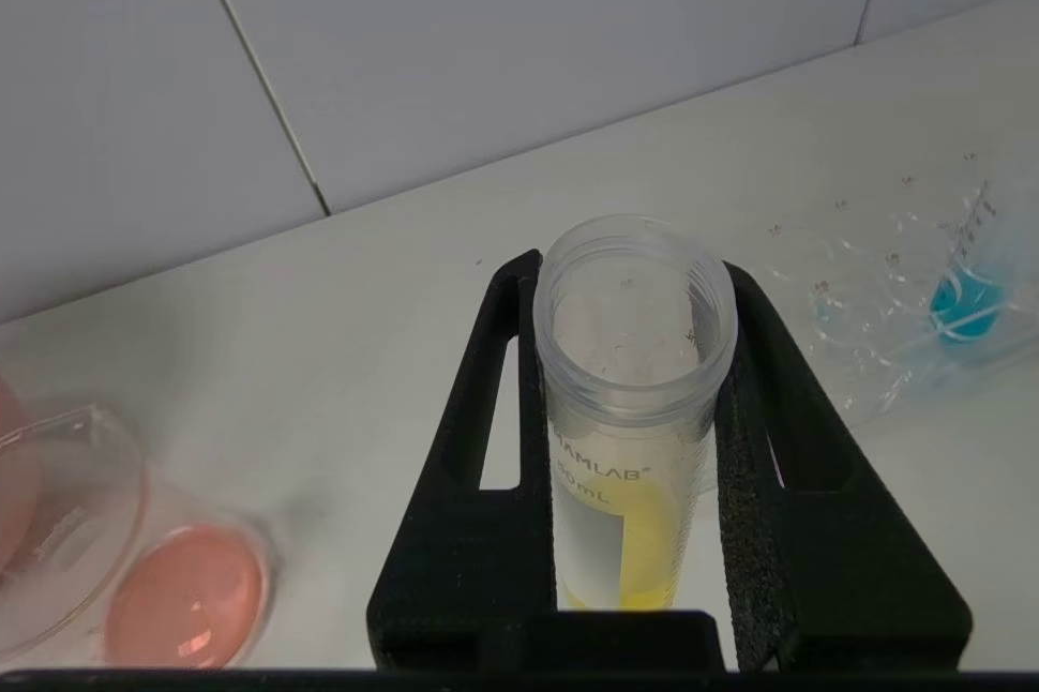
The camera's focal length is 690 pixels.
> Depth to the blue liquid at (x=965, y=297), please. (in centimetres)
30.8 centimetres
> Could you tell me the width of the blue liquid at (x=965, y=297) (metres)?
0.031 metres
